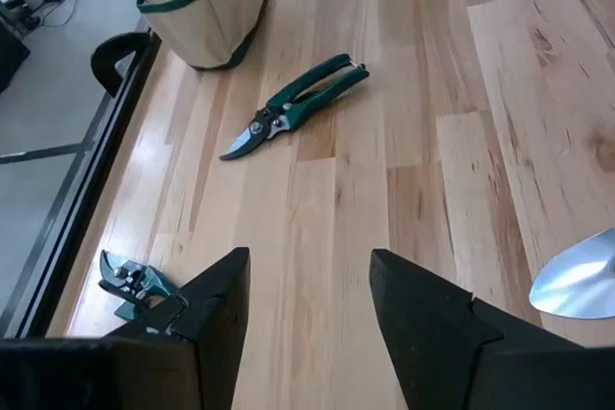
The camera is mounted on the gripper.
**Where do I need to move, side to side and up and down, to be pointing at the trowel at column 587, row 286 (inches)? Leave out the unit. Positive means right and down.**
[7.0, 2.6]

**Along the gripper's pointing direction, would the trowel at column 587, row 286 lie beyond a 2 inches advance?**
Yes.

